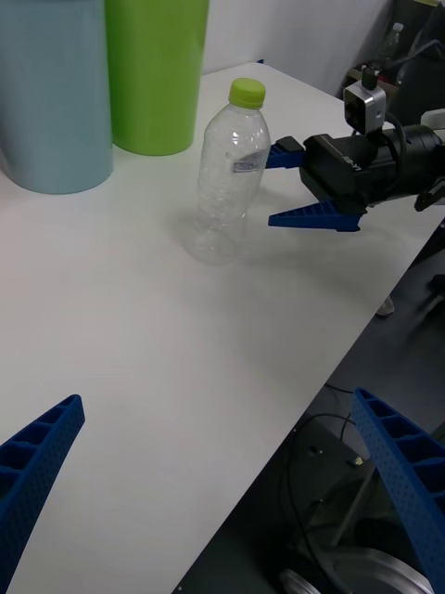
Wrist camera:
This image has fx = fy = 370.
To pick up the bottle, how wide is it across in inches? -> About 2.5 inches across.
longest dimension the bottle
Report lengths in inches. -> Probably 8.1 inches.
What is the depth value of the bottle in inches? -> Estimated at 14.0 inches.
